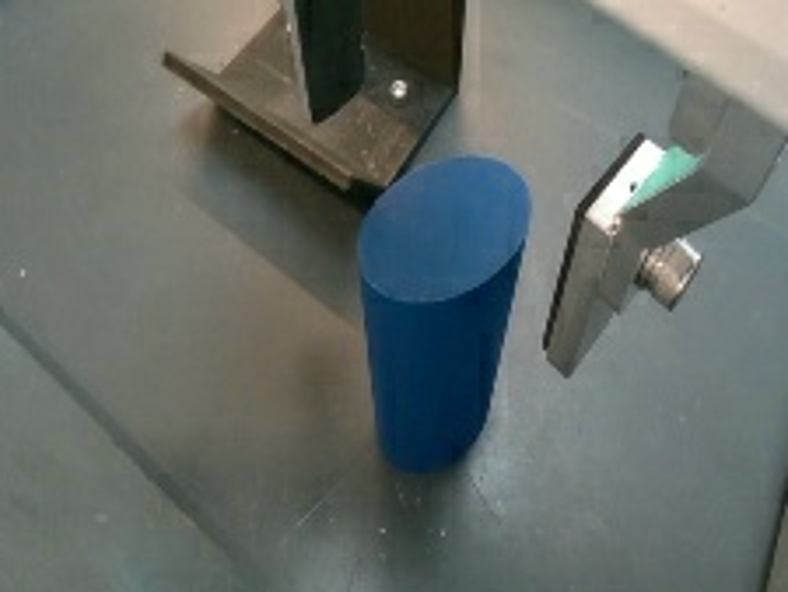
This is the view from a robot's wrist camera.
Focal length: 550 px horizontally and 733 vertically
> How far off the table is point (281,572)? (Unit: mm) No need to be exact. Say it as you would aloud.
zero millimetres
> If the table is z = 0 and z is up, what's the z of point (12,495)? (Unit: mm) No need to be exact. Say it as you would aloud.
forty-one millimetres
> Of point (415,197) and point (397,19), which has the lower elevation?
point (397,19)
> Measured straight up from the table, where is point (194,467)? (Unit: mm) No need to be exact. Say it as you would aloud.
zero millimetres
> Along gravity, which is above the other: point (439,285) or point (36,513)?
point (439,285)
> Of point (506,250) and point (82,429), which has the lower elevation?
point (82,429)
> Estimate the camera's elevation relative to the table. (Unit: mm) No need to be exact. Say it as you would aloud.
two hundred twenty-three millimetres
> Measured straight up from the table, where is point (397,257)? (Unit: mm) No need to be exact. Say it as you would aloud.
one hundred millimetres
